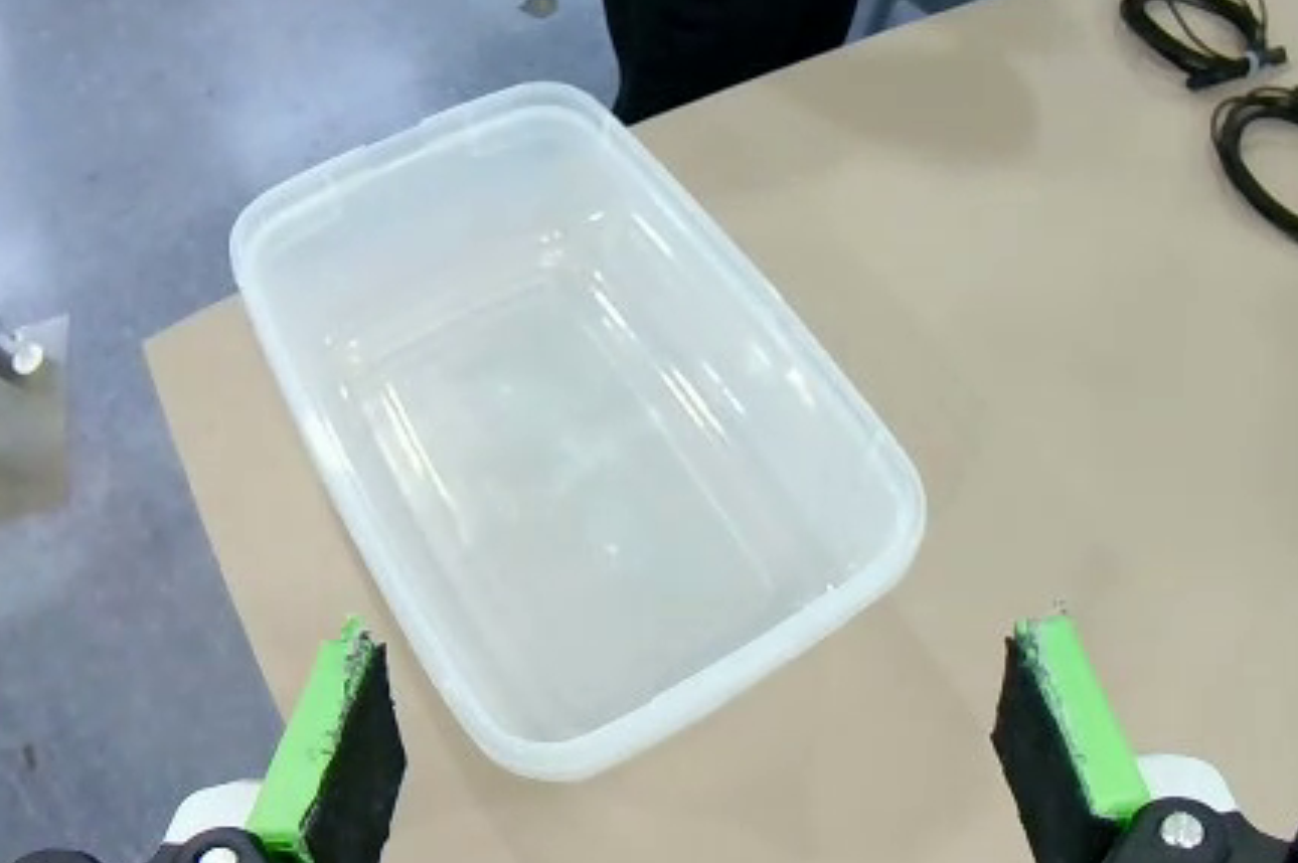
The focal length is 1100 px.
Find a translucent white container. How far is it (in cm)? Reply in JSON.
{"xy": [614, 487], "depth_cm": 56.5}
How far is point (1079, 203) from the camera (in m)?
0.697
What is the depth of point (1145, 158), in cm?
72.8
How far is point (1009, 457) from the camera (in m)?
0.588
